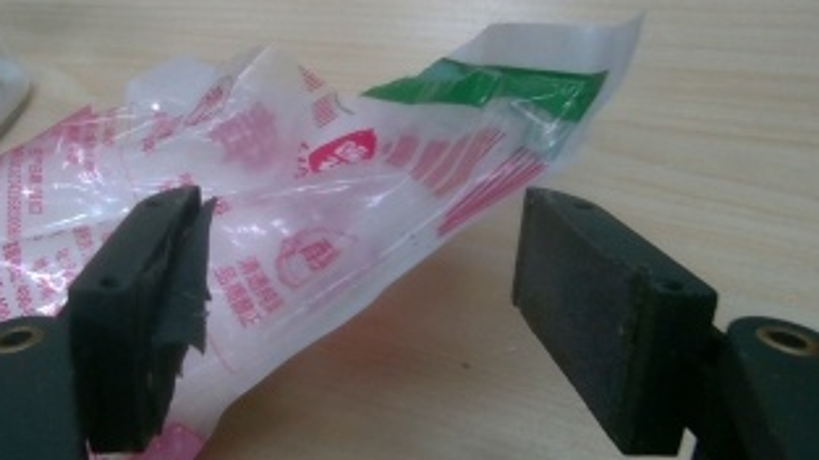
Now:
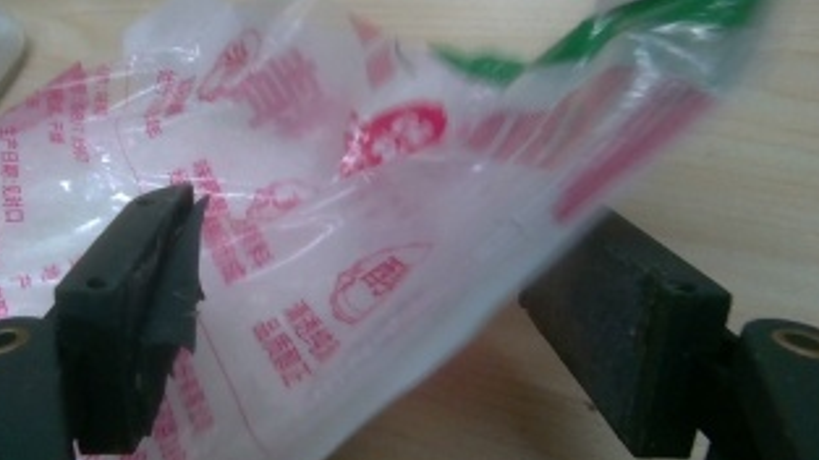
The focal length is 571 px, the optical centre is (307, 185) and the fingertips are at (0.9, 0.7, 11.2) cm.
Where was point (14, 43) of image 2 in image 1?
[20, 87]
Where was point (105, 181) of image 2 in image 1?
[109, 188]
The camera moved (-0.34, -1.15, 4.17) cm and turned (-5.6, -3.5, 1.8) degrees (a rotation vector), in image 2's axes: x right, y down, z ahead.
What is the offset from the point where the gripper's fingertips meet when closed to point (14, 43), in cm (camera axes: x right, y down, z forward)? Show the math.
Same point in image 1: (20, 87)
Lens distortion: small
Without the rotation = (20, 87) rotated by (5.6, 3.5, -1.8) degrees = (53, 41)
Parallax in x = 53 − 14 = 39 px
Pixels from centre = 53 − 307 = -254 px
Depth = (focal length × move right − pixels from centre × move ahead) / parallax = (571 × (-0.34) − (-254) × 4.17) / 39 = (-194.14 − (-1059.18)) / 39 = 865.04 / 39 = 22.2 cm
Right of the camera = (x − centre x) × depth / focal length = (14 − 307) × 22.2 / 571 = -11.4 cm
Down from the camera = (y − centre y) × depth / focal length = (43 − 185) × 22.2 / 571 = -5.5 cm
Offset = (right, down, depth) − fingertips = (-11.4, -5.5, 22.2) − (0.9, 0.7, 11.2) = (-12.3, -6.2, 11.0) cm
Between the fingers? no
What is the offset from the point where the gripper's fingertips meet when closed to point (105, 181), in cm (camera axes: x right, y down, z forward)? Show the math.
Same point in image 1: (109, 188)
Lens distortion: small
Without the rotation = (109, 188) rotated by (5.6, 3.5, -1.8) degrees = (146, 138)
Parallax in y = 138 − 181 = -43 px
Pixels from centre = 138 − 185 = -47 px
Depth = (focal length × move down − pixels from centre × move ahead) / parallax = (571 × (-1.15) − (-47) × 4.17) / (-43) = (-656.65 − (-195.99)) / (-43) = -460.66 / (-43) = 10.7 cm
Right of the camera = (x − centre x) × depth / focal length = (105 − 307) × 10.7 / 571 = -3.8 cm
Down from the camera = (y − centre y) × depth / focal length = (181 − 185) × 10.7 / 571 = -0.1 cm
Offset = (right, down, depth) − fingertips = (-3.8, -0.1, 10.7) − (0.9, 0.7, 11.2) = (-4.7, -0.8, -0.5) cm
Between the fingers? maybe
